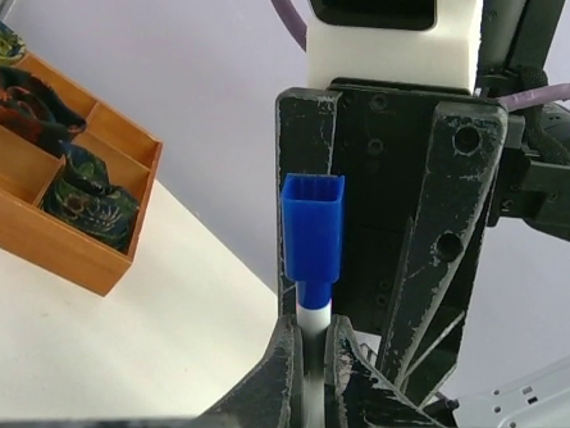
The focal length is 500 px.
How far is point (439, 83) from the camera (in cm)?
16.3
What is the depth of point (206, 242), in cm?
65.5
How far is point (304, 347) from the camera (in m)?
0.131
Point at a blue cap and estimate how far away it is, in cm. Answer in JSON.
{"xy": [318, 233], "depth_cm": 10.9}
